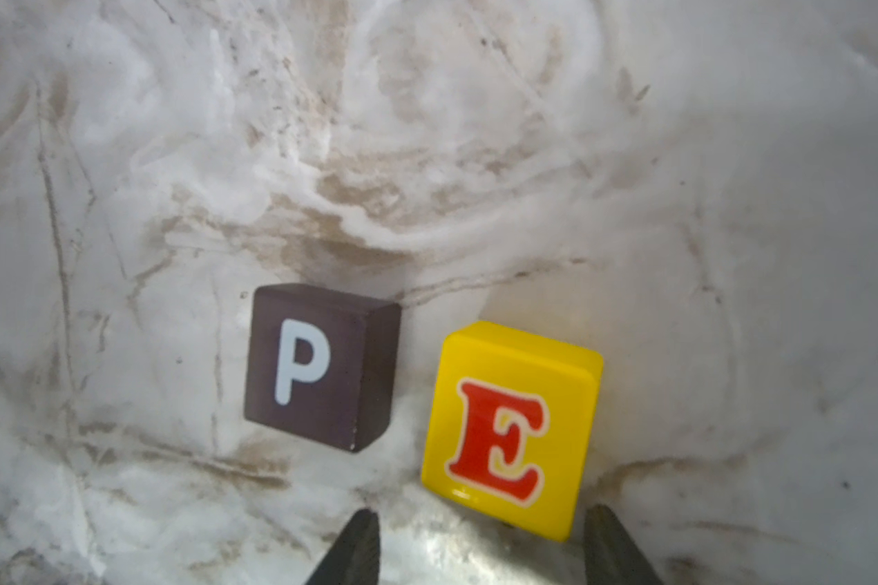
Distance between end-effector fingertips and the block at x=517, y=382?
Answer:
Roughly 1.4 inches.
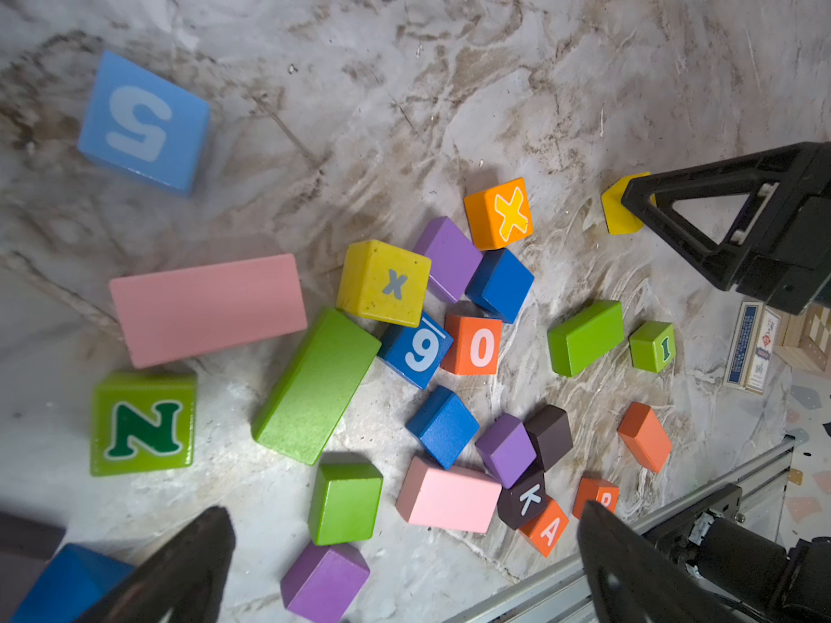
Distance between end-effector fingertips and the block at x=142, y=137?
Answer:
Roughly 5.4 inches.
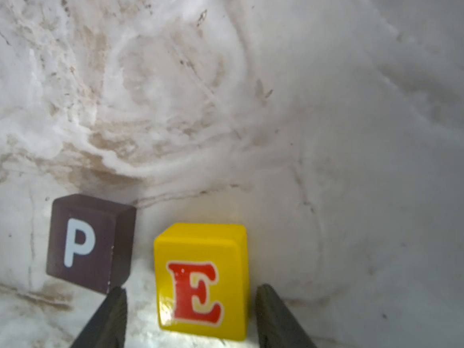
Distance between end-effector fingertips and the block at x=92, y=223?
Answer:
Roughly 1.8 inches.
